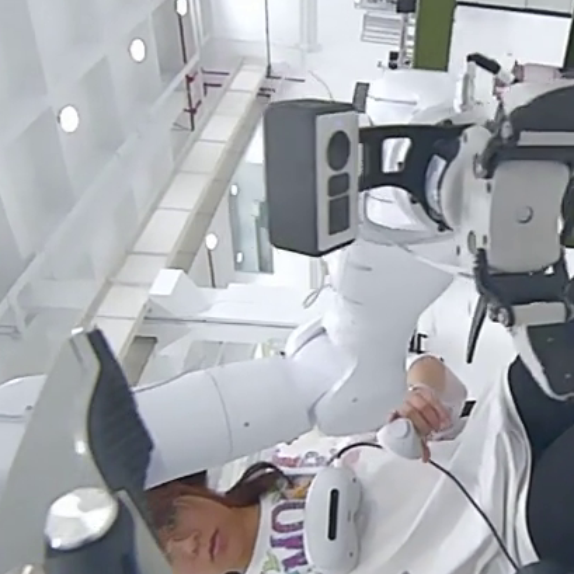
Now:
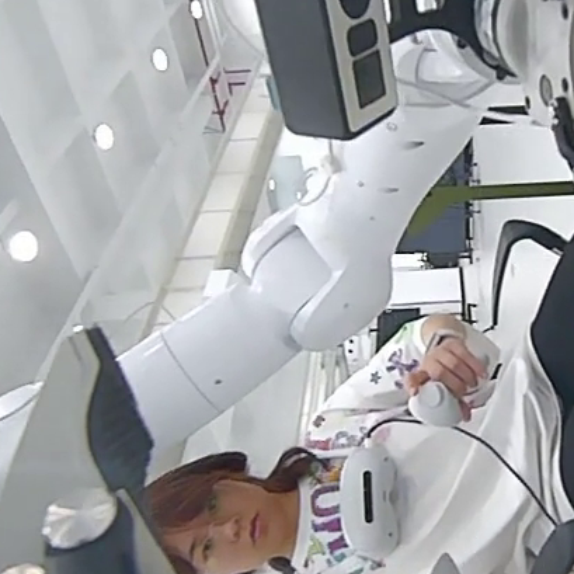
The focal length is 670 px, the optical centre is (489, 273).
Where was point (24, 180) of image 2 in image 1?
out of view
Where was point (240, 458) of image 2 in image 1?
[203, 475]
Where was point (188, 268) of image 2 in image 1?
[137, 263]
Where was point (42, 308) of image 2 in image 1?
out of view
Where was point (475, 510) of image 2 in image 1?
[436, 542]
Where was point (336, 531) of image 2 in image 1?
[295, 547]
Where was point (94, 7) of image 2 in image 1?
out of view
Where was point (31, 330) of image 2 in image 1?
out of view
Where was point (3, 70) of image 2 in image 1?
out of view
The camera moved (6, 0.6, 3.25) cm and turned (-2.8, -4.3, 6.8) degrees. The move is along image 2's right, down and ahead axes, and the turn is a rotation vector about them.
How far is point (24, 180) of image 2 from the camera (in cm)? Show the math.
In image 1: out of view, so can't triangulate
Estimated depth ≈ 461.4 cm
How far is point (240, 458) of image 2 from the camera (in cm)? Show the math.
In image 1: (203, 475)
Lens distortion: too large to triangulate
Estimated depth ≈ 99.6 cm
